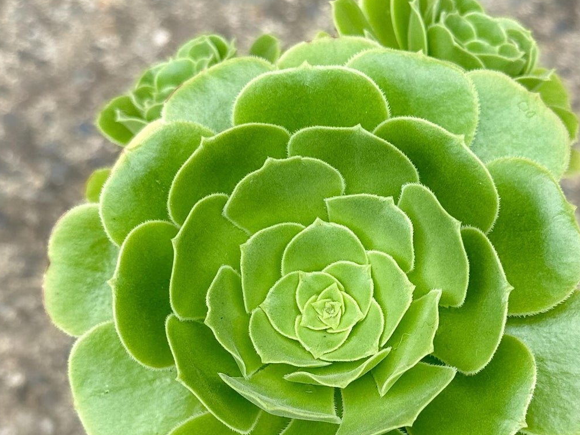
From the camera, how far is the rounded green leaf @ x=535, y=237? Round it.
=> 12 inches.
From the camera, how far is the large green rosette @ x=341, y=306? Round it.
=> 13 inches.
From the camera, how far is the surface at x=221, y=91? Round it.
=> 13 inches.
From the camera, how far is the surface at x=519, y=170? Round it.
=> 12 inches.
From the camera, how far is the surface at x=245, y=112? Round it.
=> 13 inches.
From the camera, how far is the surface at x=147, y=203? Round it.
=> 13 inches.
